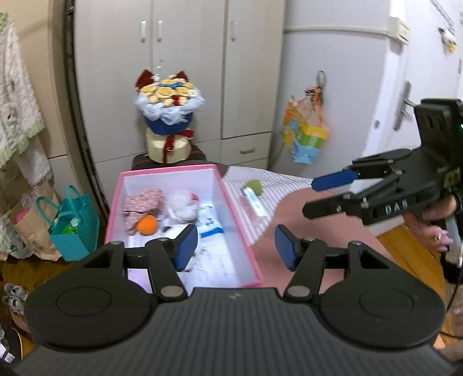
- Give me the width of the orange ball, please.
- 4.0 cm
